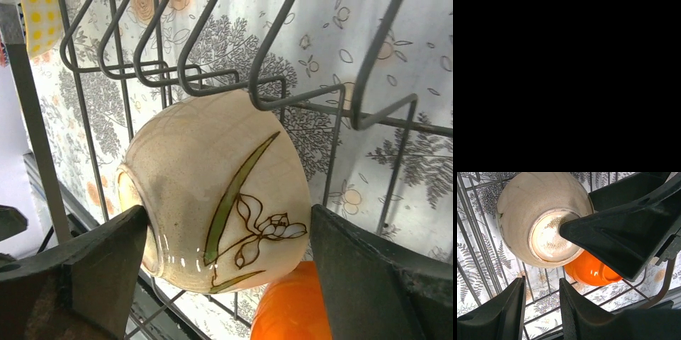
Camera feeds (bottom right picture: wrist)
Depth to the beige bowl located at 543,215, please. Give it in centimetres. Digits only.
17.4
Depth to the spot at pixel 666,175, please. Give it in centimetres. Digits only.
21.5
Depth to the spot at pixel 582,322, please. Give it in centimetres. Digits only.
6.3
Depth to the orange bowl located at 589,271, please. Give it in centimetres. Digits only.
28.5
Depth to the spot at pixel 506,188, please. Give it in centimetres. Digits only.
19.2
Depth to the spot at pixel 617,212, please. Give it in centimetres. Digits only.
15.9
